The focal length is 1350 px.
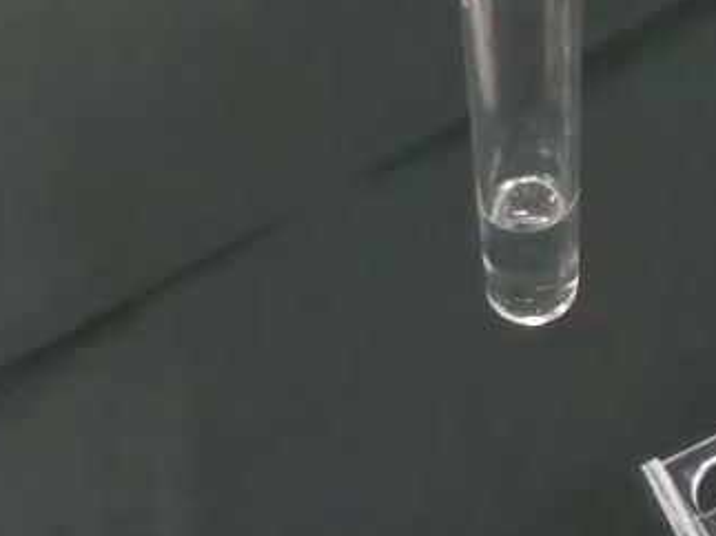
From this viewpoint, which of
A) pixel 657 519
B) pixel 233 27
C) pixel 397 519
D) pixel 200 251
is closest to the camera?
pixel 657 519

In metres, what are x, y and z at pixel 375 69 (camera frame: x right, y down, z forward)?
(0.008, -0.085, 0.579)

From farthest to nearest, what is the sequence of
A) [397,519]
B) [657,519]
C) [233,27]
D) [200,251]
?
1. [233,27]
2. [200,251]
3. [397,519]
4. [657,519]

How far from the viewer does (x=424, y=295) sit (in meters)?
0.501

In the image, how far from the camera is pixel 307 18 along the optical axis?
2.029 ft

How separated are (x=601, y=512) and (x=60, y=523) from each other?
0.218 meters

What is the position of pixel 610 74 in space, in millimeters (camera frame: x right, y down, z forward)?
(96, -74, 518)

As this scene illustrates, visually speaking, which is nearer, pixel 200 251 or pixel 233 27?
pixel 200 251

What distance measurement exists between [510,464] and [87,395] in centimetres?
19.4

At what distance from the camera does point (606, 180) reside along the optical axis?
491mm

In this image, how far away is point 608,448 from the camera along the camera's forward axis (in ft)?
1.419

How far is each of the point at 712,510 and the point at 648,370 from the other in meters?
0.081

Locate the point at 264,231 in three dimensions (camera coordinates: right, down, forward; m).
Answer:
(-0.038, -0.015, 0.557)

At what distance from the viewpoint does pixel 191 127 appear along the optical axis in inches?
24.18

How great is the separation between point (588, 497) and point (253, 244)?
192mm

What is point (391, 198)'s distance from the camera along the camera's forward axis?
0.535m

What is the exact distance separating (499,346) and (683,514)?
0.150 metres

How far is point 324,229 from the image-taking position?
0.542 meters

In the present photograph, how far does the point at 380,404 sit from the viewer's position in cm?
48.4

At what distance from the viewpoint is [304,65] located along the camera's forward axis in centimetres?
60.2

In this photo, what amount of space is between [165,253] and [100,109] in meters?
0.110

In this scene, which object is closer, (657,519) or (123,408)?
(657,519)

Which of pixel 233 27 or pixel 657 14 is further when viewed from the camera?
pixel 233 27
